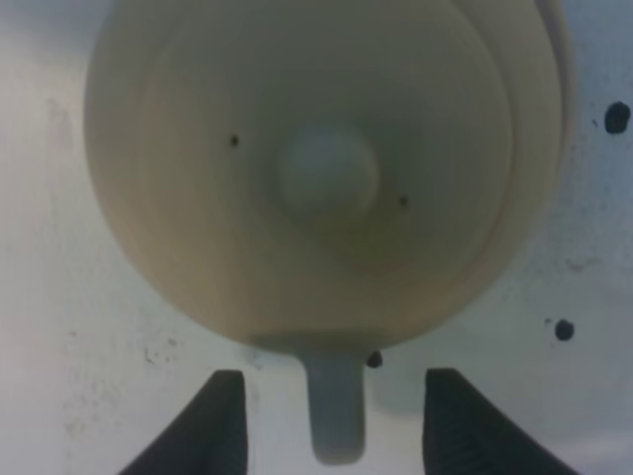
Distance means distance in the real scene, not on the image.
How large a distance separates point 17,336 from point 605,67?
178mm

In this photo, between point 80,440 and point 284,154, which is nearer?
point 284,154

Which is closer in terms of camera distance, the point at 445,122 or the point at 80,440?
the point at 445,122

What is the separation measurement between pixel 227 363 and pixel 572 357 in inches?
4.00

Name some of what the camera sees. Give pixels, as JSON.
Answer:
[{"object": "loop handle", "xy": [335, 417]}]

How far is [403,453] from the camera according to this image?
190 millimetres

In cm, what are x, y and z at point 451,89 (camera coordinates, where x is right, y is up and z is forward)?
(3.2, 3.4, 14.1)

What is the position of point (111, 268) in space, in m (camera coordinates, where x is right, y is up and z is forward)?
(-0.058, -0.010, 0.171)

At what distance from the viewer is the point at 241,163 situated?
0.457 ft

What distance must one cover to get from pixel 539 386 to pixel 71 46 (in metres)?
0.161

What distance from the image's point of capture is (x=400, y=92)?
0.459 feet

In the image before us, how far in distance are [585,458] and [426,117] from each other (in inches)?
4.85

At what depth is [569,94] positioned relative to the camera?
154mm

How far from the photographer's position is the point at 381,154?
0.143 meters

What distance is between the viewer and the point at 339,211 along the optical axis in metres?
0.143

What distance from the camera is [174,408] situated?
185mm

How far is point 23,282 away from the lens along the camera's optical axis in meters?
0.173
